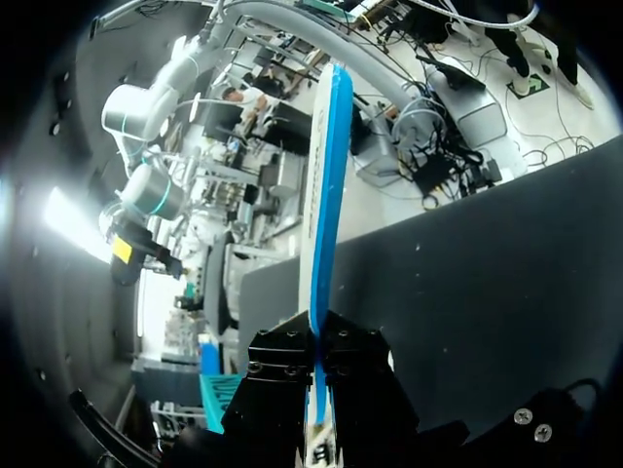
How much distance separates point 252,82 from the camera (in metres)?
2.582

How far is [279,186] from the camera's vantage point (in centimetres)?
188.2

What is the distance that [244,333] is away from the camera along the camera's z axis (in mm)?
615

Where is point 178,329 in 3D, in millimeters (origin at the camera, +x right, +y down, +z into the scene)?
(-3506, 2256, 3991)

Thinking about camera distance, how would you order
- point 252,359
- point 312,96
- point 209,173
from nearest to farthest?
point 252,359 → point 209,173 → point 312,96

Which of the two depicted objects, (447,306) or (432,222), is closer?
(447,306)

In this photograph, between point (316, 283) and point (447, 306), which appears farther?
point (447, 306)

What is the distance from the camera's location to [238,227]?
3098mm

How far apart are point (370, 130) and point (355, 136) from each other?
0.086 m

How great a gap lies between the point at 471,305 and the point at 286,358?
169 mm

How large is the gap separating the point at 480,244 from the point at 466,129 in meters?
0.752

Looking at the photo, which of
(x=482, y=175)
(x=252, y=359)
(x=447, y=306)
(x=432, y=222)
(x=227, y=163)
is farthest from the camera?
(x=227, y=163)

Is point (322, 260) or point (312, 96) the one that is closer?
point (322, 260)

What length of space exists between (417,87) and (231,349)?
1867 mm

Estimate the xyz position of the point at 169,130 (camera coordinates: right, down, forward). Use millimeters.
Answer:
(-3440, -2560, 3379)

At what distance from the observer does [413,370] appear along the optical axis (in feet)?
0.555

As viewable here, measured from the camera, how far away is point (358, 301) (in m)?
0.260

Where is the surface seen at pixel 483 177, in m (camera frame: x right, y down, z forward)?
(0.661, -0.246, 0.593)

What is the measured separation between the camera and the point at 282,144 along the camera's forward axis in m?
1.992

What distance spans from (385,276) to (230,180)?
217.0cm

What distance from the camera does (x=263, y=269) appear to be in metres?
0.569

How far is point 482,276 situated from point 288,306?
1.156 ft

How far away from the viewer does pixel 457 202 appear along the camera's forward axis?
0.174m
